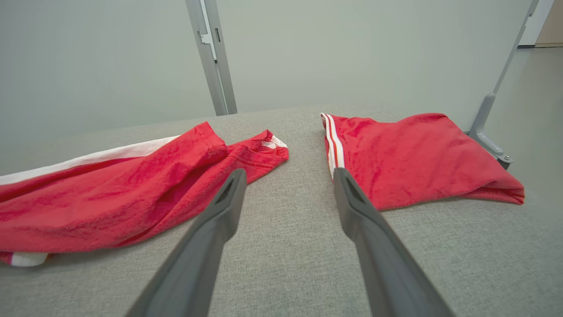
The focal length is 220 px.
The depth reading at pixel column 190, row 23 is 59.2cm.
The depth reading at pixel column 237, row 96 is 72.9cm.
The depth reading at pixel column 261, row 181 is 25.9cm.
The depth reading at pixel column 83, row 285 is 17.3cm.
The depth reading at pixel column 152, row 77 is 65.9cm.
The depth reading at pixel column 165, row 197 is 21.9cm.
